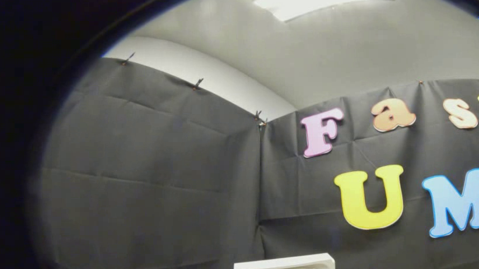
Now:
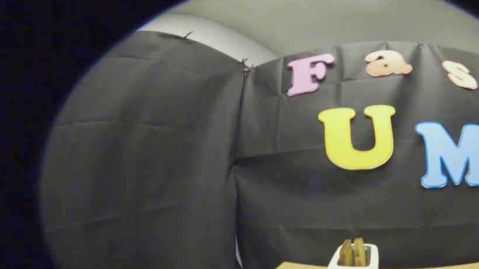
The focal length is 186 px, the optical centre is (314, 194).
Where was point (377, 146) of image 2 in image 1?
[389, 206]
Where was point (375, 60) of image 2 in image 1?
[381, 113]
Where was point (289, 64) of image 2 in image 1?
[302, 121]
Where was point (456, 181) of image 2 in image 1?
[461, 227]
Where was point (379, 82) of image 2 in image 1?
[386, 138]
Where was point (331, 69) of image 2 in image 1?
[342, 126]
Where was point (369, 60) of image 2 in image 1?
[375, 112]
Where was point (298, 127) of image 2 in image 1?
[317, 192]
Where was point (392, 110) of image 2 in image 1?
[400, 170]
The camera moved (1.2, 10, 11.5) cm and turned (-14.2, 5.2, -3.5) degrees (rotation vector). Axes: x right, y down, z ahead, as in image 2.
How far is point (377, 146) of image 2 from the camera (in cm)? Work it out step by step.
In image 1: (389, 206)
Lens distortion: too large to triangulate
Depth ≈ 70.8 cm
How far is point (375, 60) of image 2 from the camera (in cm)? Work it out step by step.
In image 1: (381, 113)
Lens distortion: too large to triangulate
Depth ≈ 67.8 cm
